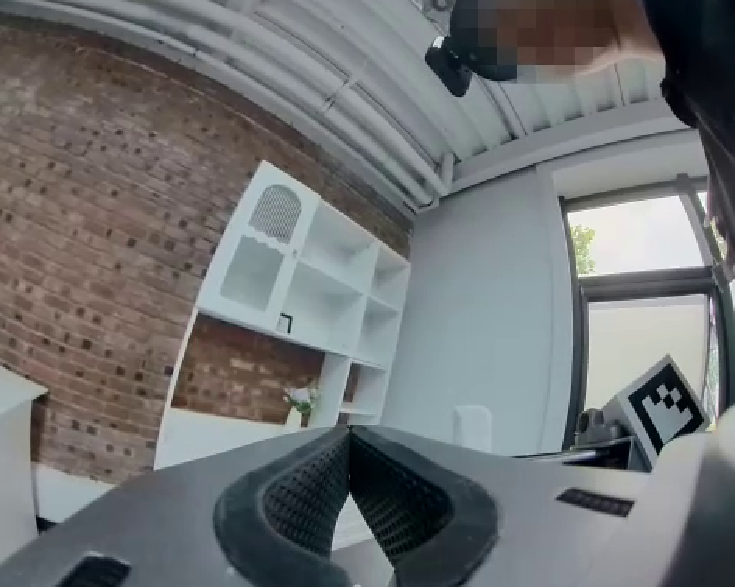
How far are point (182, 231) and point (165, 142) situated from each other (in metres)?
0.492

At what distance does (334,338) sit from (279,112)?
1.444 m

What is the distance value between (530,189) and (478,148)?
0.535 metres

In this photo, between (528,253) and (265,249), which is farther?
(528,253)

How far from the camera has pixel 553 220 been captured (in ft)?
3.866

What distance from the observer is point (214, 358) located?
2.960 feet

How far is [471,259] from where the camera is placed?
154.1 centimetres

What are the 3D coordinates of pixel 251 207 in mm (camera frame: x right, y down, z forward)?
(-434, -332, 804)

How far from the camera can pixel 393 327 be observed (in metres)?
1.328

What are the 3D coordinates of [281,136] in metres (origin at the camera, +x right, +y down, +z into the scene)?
(-0.518, -0.990, 1.258)

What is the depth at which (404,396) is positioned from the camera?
4.870ft

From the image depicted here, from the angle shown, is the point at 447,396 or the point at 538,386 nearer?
the point at 538,386

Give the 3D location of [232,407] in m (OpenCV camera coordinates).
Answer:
(-0.629, 0.535, 0.925)

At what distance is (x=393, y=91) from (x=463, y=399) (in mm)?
2011

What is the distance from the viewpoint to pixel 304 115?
3.920 feet

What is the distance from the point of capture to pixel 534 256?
4.050 feet

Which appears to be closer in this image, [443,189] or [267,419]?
[267,419]

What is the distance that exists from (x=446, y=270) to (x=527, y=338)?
726 millimetres

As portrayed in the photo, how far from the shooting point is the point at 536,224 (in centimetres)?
128.2

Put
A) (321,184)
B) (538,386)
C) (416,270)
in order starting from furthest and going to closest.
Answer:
1. (416,270)
2. (321,184)
3. (538,386)

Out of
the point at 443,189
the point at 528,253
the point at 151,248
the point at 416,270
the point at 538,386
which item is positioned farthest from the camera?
the point at 416,270

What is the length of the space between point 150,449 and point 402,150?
205.9cm

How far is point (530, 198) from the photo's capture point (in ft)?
4.477
